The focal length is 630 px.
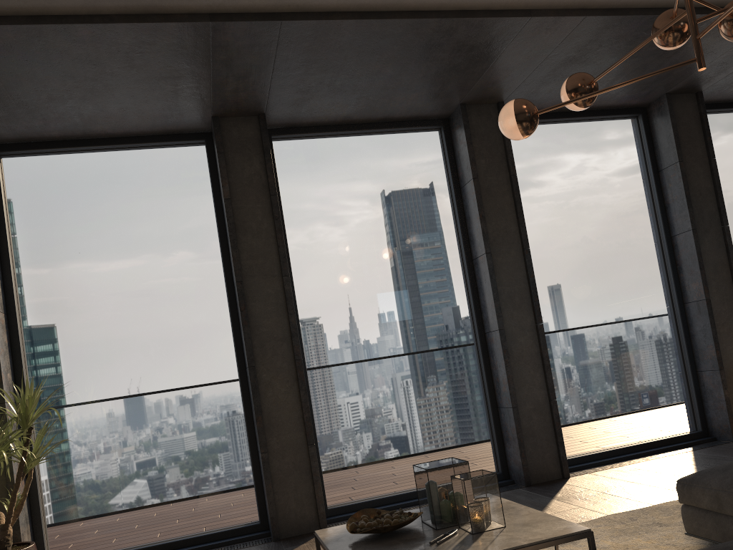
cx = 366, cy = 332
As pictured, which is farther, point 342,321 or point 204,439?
point 342,321

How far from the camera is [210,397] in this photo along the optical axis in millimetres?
4589

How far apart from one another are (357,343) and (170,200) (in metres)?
1.75

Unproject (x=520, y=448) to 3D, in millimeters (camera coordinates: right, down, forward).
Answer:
(1169, 876, 4790)

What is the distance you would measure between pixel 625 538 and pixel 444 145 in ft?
11.0

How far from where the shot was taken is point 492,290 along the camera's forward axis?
487cm

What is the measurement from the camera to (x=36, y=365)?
4.34 m

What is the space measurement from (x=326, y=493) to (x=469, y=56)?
10.6 ft

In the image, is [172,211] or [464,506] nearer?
[464,506]

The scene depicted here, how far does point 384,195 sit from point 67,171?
7.70 ft

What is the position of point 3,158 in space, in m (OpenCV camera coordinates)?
(-2.55, -1.22, 4.43)

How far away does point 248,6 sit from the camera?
3.38 metres

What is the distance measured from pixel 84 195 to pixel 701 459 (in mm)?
4948

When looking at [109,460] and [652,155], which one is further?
[652,155]

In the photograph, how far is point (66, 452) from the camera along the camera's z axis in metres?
4.33

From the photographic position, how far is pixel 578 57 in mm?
4489

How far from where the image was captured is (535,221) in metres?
5.35

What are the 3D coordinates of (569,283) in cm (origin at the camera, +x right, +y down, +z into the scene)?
(172, -42, 536)

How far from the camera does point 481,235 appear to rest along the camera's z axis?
4.91 metres

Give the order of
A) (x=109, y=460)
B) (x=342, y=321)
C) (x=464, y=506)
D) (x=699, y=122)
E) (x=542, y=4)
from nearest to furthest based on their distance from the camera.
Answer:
(x=464, y=506) → (x=542, y=4) → (x=109, y=460) → (x=342, y=321) → (x=699, y=122)

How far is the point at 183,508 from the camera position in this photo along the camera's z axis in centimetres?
447

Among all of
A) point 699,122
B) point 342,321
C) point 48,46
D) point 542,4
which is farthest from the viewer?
point 699,122

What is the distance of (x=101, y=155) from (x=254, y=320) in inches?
65.1
